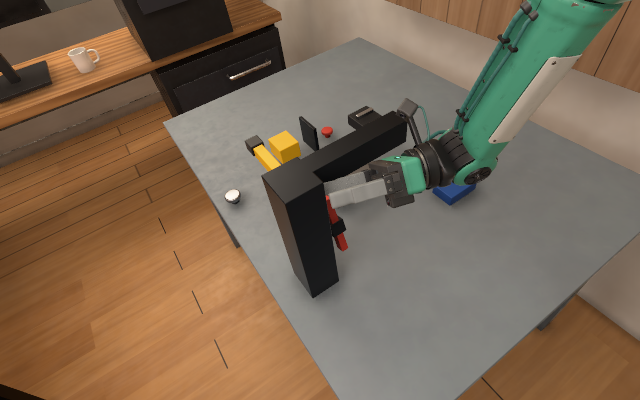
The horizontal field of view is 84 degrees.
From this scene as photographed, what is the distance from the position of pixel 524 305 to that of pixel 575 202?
0.320m

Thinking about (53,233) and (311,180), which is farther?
(53,233)

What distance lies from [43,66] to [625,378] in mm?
2641

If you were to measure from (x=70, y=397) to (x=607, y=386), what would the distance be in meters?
1.979

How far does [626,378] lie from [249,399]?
1325mm

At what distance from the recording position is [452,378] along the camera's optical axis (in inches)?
24.57

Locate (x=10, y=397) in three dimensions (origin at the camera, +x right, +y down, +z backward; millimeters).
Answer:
(-1047, 668, -1203)

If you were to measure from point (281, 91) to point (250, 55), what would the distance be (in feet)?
2.037

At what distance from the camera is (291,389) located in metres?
1.325

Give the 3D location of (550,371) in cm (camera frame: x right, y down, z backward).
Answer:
(81.9, 61.0, -126.4)

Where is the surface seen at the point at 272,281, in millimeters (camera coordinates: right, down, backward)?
(-106, 182, -794)

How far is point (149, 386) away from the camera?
1393mm

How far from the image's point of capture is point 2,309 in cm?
171.1

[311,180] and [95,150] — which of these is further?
[95,150]

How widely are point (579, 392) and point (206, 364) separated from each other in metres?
1.356

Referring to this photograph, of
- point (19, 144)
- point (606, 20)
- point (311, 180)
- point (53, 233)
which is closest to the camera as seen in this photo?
point (606, 20)

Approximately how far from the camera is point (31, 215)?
2128 mm

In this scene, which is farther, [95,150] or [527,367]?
[95,150]

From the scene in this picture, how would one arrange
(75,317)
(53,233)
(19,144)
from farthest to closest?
(19,144) → (53,233) → (75,317)

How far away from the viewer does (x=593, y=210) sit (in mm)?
817

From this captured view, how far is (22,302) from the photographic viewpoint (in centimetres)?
172.4

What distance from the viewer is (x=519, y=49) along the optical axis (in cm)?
36.5

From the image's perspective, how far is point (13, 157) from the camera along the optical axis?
2495 mm
